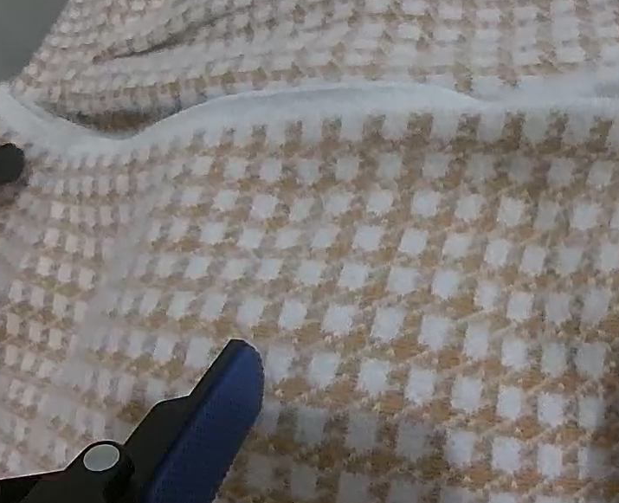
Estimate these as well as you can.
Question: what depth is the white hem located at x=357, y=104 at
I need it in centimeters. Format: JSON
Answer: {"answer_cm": 14.9}

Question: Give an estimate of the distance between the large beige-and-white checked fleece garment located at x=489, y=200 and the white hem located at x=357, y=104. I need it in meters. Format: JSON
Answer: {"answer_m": 0.047}

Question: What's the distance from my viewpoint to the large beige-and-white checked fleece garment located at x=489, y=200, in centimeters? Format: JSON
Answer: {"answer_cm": 13.1}

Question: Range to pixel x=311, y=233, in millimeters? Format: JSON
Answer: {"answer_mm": 149}

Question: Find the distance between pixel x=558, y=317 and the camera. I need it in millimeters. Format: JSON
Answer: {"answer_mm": 117}

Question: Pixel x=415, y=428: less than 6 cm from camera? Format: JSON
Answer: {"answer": false}

